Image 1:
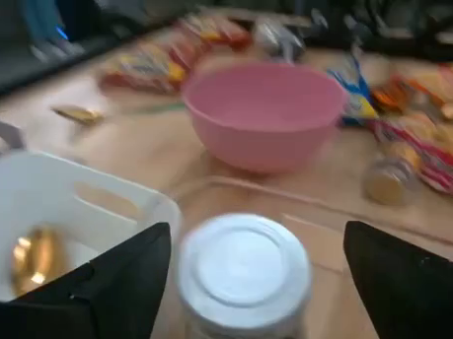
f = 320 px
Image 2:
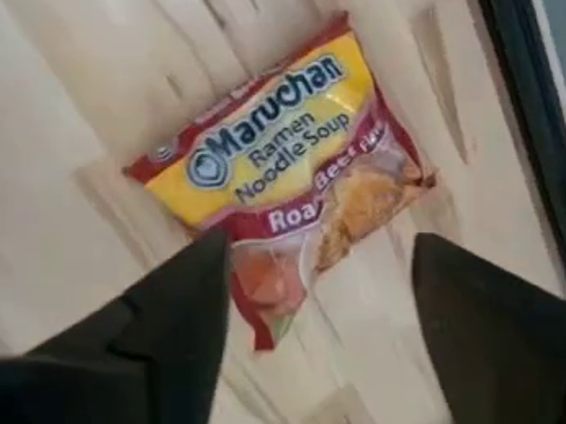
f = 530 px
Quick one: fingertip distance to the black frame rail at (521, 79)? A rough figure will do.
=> About 28 centimetres
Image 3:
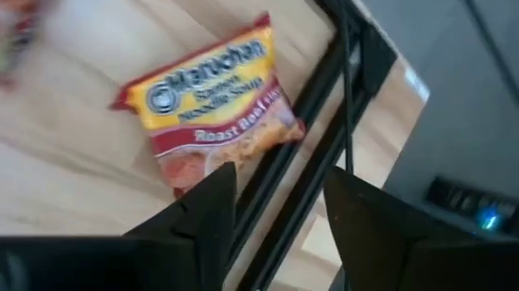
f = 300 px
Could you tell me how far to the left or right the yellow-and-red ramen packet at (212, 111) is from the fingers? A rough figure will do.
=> 4 centimetres left
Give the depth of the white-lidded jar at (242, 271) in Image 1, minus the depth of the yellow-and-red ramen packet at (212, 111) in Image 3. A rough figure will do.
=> -13 centimetres
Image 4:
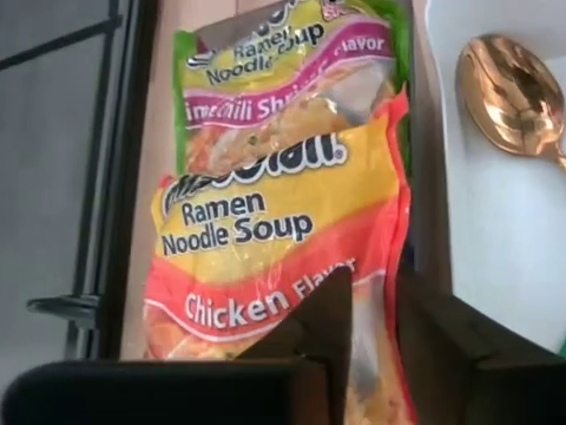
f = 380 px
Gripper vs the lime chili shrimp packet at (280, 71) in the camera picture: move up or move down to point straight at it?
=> Up
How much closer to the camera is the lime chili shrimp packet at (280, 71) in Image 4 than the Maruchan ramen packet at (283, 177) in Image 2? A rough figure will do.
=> 8 centimetres
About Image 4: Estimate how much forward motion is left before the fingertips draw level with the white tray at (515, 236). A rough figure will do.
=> About 9 centimetres
